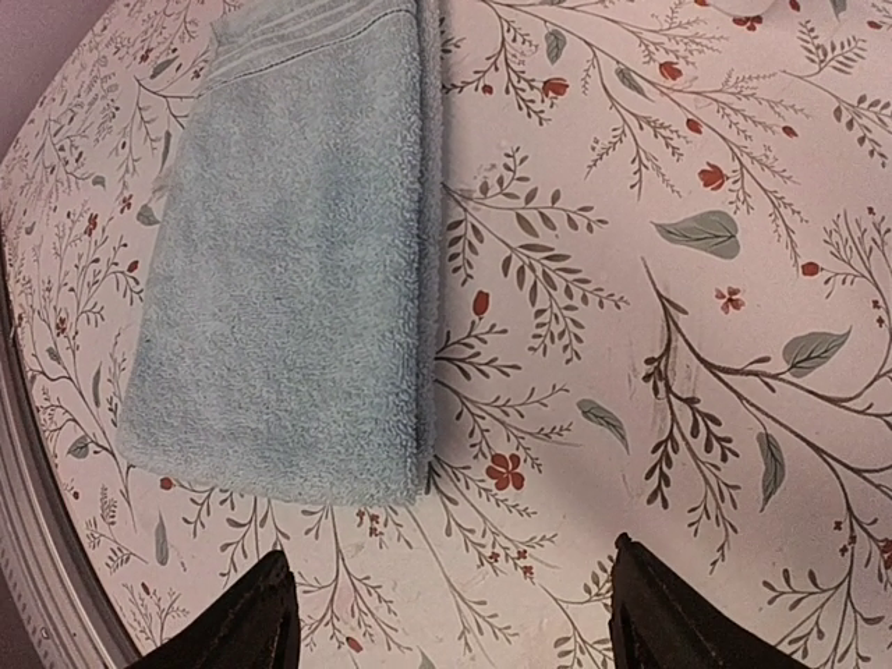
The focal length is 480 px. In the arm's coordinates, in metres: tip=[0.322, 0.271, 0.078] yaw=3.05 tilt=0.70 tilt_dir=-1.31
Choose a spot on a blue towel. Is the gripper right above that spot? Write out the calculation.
Blue towel: at (283, 375)
Where the gripper would land: (509, 517)
Offset right in the image ~ -0.084 m
Offset up in the image ~ 0.054 m
Image right, in the arm's axes = (cos(yaw), sin(yaw)) = (cos(3.05), sin(3.05)) = (-0.996, 0.091)
Image up, in the arm's axes = (-sin(yaw), cos(yaw)) = (-0.091, -0.996)
Move = offset right * image right + offset up * image up = -0.084 * (-0.996, 0.091) + 0.054 * (-0.091, -0.996) = (0.079, -0.061) m
Target = tip + move = (0.322, 0.271) + (0.079, -0.061) = (0.401, 0.210) m
Length of the move = sqrt(0.079**2 + (-0.061)**2) = 0.100 m
Lined up (within 0.02 m)? 0.100 >= 0.02, so no
